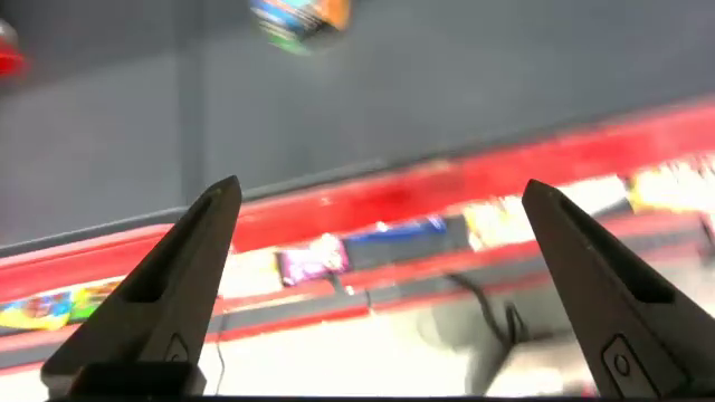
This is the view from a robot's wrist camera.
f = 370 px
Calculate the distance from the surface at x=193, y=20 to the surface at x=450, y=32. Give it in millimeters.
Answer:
About 200 millimetres.
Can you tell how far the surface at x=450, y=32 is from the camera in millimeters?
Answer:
Close to 241 millimetres.
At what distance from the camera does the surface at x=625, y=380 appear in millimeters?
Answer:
The depth is 79 millimetres.
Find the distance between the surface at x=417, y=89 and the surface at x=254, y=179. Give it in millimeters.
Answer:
~118 millimetres
